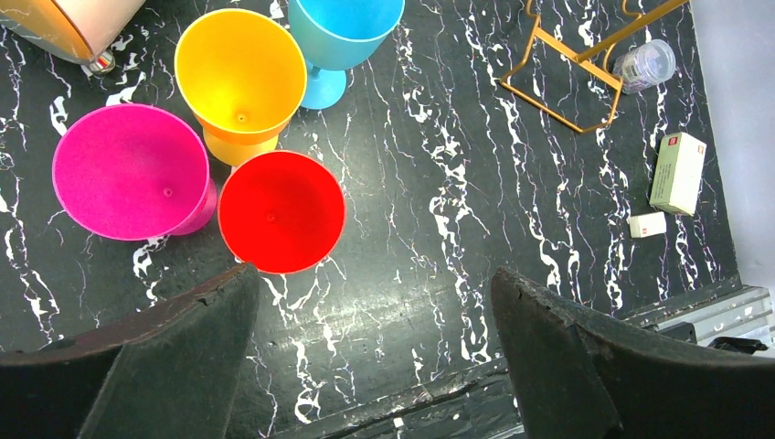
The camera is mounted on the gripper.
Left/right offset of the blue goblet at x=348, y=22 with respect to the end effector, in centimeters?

Roughly 2.5 centimeters to the left for the blue goblet at x=348, y=22.

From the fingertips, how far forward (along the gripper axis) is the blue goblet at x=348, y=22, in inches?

About 10.7 inches.

